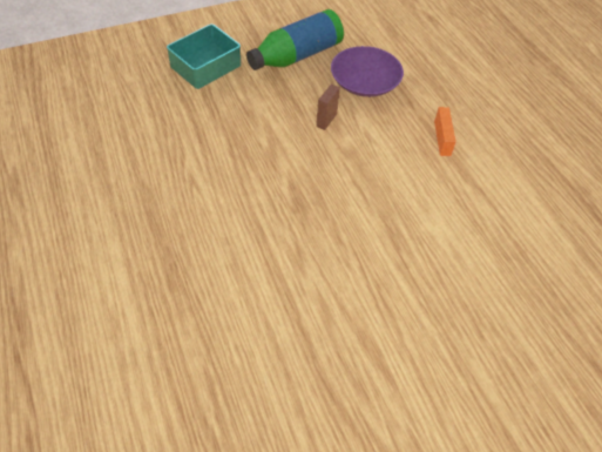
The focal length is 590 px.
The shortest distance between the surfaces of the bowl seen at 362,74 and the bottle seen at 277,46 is 1.0 in.
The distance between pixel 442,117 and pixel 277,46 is 10.1 in.
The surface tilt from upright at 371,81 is 90 degrees.
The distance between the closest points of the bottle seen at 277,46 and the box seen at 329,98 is 3.8 in.
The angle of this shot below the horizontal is 55 degrees.
